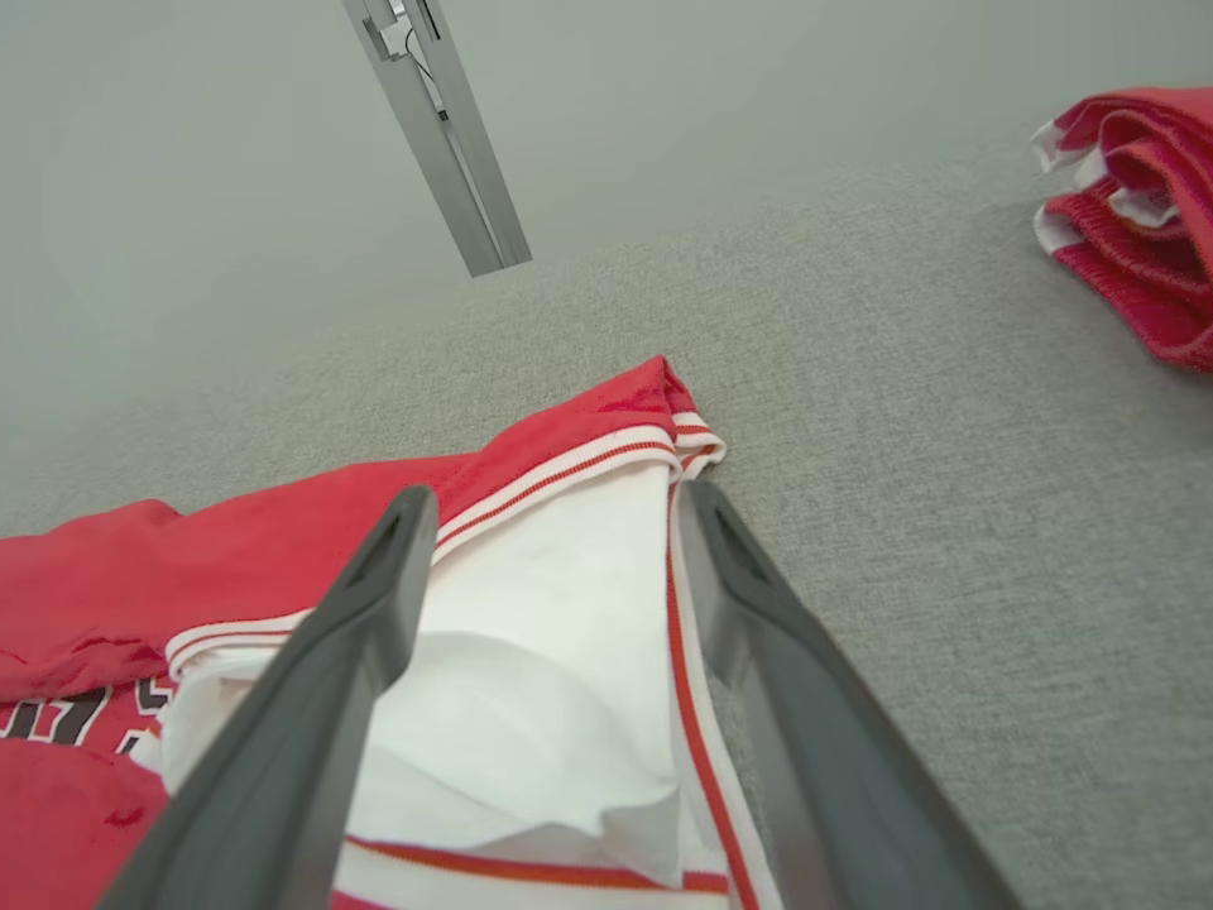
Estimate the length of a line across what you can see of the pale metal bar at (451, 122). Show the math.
True size ≈ 7.7 cm
Edge pixels: (408, 143), (478, 111)
Apparent size = sqrt((478 - 408)^2 + (143 - 111)^2) = 77 px
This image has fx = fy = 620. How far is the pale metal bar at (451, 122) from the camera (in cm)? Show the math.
Distance from the camera = focal length * true size / apparent size = 620 * 7.7 / 77 = 62.0 cm
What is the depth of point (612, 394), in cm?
20.4
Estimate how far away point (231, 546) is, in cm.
22.7
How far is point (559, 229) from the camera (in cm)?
67.0
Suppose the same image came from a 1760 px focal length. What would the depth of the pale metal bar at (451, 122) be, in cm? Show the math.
Distance from the camera = focal length * true size / apparent size = 1760 * 7.7 / 77 = 176.0 cm
